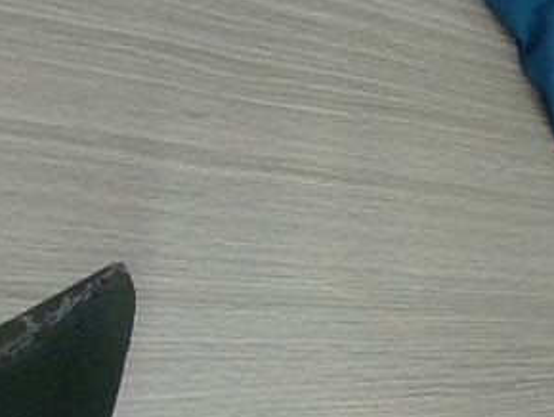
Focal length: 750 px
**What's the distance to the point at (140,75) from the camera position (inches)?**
13.5 in

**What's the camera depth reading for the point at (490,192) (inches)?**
16.7 in

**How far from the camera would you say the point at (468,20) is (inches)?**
16.9 in

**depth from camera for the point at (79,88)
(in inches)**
13.1 in

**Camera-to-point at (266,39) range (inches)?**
14.6 in

